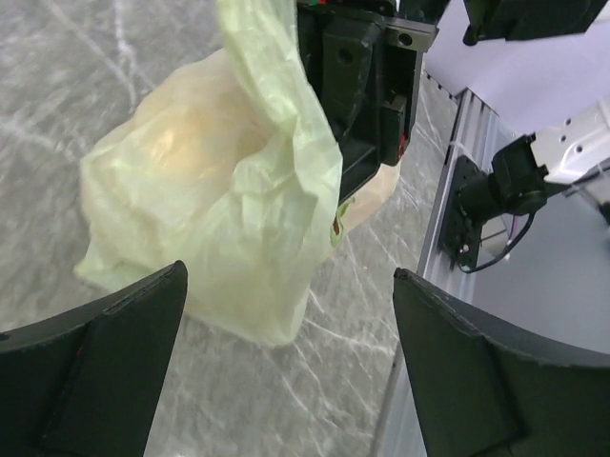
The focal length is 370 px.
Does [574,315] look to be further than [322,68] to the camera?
Yes

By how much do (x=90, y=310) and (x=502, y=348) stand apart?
0.098m

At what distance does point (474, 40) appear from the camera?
233mm

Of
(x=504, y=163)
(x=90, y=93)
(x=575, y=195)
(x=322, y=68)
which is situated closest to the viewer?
(x=322, y=68)

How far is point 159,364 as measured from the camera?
12.4 cm

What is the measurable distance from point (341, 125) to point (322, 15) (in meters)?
0.047

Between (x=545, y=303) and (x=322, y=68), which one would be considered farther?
(x=545, y=303)

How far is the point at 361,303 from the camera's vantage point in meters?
0.429

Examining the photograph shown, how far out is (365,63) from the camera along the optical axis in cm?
15.4

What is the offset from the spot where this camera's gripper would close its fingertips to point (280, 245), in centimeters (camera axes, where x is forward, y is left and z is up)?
(2.5, 0.5, 1.1)

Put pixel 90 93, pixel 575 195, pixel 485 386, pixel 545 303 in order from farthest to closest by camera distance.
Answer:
pixel 575 195
pixel 545 303
pixel 90 93
pixel 485 386

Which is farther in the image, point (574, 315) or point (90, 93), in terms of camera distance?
point (574, 315)

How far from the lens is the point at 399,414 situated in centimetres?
40.1

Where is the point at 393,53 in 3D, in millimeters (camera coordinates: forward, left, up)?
(174, -42, 83)

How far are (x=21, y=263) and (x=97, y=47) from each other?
0.768 feet

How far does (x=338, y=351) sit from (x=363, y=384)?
4.4 centimetres

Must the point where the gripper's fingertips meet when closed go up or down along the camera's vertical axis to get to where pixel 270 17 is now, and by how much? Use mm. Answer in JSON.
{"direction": "up", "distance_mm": 85}

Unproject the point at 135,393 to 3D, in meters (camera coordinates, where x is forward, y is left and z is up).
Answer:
(0.107, 0.048, -0.047)

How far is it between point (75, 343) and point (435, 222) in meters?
0.522

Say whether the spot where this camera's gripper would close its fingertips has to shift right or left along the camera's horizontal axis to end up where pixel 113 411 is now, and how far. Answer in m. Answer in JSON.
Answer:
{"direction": "left", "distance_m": 0.043}

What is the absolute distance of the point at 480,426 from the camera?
7.6 centimetres

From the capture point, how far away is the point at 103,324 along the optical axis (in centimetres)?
9.0

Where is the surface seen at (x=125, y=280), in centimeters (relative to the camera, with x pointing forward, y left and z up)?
(27.0, 13.0, -3.6)

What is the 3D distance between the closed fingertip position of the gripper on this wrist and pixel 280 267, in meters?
0.032

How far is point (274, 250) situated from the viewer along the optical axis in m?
0.178

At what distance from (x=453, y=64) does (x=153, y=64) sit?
1.833 feet

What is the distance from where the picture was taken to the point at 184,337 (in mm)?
324
